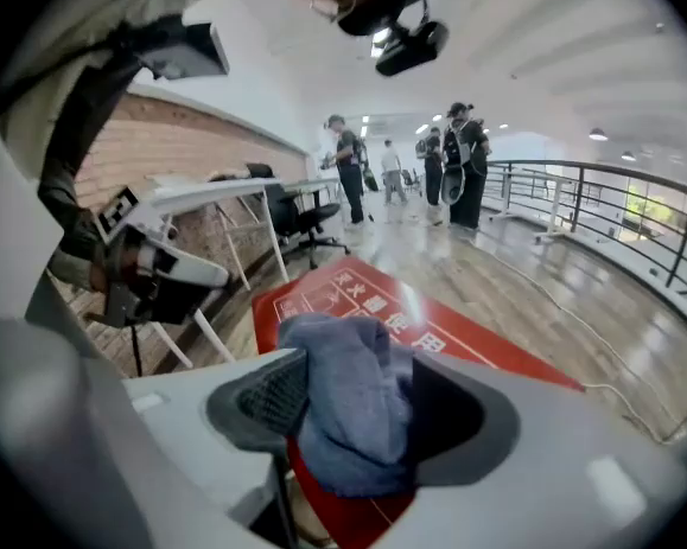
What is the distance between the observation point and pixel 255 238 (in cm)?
172.7

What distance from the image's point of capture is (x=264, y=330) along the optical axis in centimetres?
20.7

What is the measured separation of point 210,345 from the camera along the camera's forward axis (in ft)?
2.840

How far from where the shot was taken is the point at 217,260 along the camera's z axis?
1.195m

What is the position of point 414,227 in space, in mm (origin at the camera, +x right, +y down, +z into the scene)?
(981, -652, 2299)

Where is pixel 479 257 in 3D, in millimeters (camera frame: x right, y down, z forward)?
(1196, -132, 1319)

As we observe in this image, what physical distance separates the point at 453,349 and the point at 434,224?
2.570 m

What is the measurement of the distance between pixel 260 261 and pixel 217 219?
2.110 feet

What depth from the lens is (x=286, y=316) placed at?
0.222m

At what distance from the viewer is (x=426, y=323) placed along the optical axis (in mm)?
163

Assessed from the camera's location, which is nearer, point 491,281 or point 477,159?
point 491,281

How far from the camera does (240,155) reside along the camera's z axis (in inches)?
54.79

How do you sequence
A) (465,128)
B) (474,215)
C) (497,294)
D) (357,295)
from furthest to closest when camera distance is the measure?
(474,215)
(465,128)
(497,294)
(357,295)

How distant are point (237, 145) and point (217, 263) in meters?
1.150

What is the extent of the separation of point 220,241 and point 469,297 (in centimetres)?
177.6

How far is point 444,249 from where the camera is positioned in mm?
1566

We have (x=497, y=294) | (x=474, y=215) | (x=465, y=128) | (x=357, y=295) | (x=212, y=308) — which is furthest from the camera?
(x=474, y=215)

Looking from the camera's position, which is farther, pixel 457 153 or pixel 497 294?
pixel 457 153

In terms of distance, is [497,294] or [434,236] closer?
[497,294]

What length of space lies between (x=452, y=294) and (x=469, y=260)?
1.865ft

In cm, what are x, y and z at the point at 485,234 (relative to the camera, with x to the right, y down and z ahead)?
(173.5, -47.4, 177.2)

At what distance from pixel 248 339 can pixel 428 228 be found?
7.598 ft

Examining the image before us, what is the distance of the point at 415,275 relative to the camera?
1248 mm
